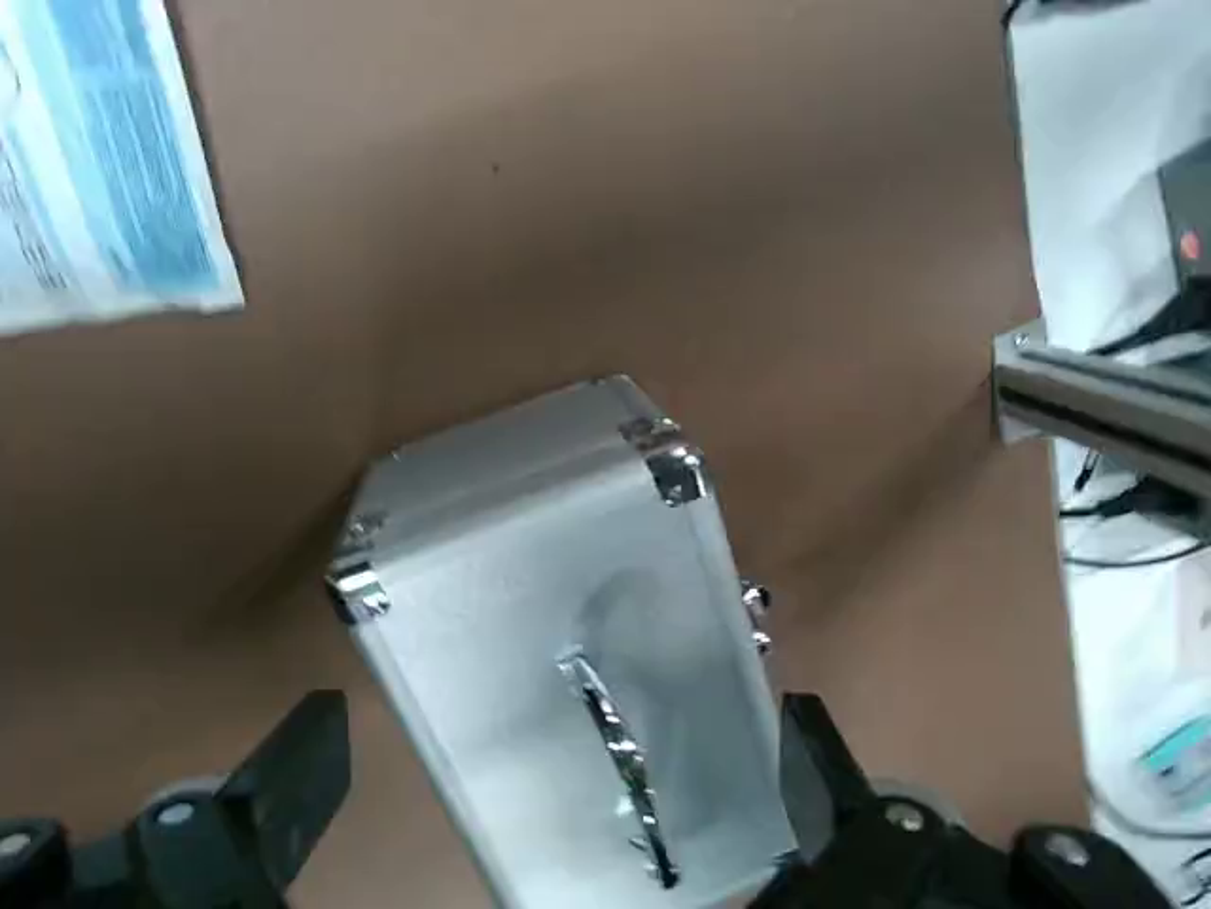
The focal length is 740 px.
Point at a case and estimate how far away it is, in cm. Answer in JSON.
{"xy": [566, 623], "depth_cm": 30.0}
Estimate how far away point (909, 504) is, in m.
0.502
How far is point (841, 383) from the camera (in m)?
0.463
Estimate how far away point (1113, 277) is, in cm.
48.5
